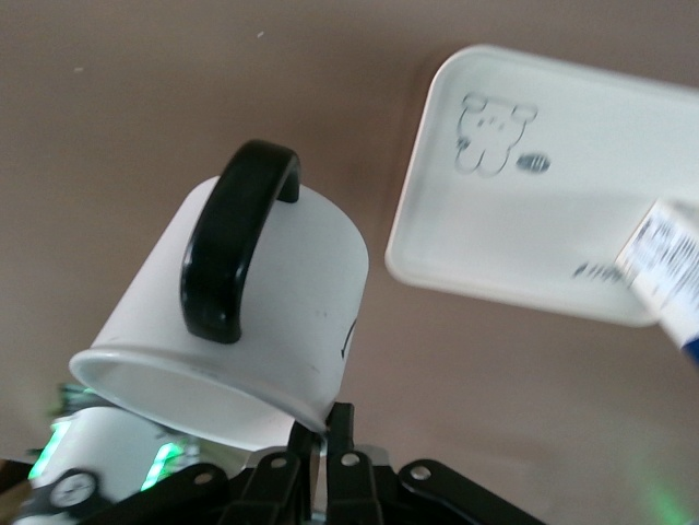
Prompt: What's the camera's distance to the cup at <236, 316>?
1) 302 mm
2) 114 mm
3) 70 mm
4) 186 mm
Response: 2

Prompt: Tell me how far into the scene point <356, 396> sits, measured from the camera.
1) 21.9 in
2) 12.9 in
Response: 1

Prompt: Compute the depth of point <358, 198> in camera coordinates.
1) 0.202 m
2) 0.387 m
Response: 2

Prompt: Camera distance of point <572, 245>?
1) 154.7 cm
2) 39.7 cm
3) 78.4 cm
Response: 2

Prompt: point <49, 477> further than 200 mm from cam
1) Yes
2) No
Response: 1

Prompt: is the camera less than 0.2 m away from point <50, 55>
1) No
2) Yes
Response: 1

